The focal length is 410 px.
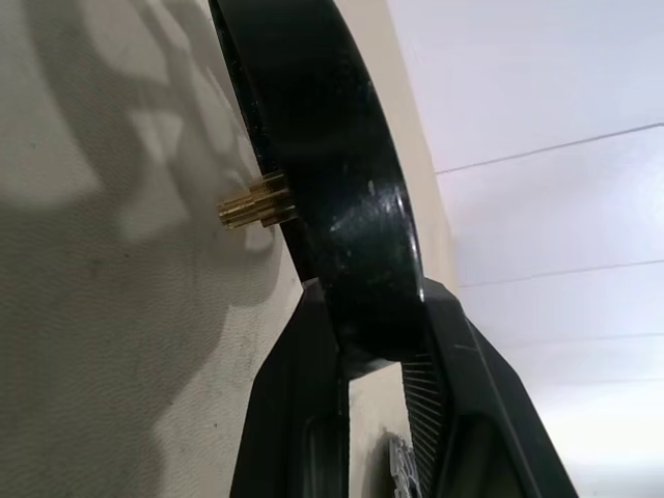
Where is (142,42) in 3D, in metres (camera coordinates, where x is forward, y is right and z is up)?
(0.117, -0.055, 0.061)

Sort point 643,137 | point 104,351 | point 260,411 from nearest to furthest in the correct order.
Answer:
point 260,411, point 104,351, point 643,137

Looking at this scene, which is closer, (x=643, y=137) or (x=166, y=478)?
(x=166, y=478)

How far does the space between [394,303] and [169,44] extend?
0.113 metres

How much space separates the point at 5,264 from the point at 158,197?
0.138ft

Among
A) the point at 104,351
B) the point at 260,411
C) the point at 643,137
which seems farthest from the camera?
the point at 643,137

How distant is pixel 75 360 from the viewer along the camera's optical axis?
0.272 ft

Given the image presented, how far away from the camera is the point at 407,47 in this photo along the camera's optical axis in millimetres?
600

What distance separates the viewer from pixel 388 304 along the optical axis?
0.066m

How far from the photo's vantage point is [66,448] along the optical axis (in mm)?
78

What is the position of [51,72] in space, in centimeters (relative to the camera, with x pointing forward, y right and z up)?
(9.0, -6.3, 4.0)

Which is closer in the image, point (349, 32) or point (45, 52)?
point (349, 32)

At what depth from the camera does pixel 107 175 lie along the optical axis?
0.322 ft

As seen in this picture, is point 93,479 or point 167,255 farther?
point 167,255

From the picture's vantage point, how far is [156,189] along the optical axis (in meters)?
0.111

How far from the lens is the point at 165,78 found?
0.402ft

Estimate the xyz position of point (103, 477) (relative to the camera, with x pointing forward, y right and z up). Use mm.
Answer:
(84, -48, -47)

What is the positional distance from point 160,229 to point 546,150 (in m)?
0.764

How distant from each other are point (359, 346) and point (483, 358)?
2.0 centimetres

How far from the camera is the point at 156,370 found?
100 mm

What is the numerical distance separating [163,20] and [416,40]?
0.550 meters

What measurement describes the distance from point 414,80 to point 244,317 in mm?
607

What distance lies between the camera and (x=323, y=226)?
0.062m
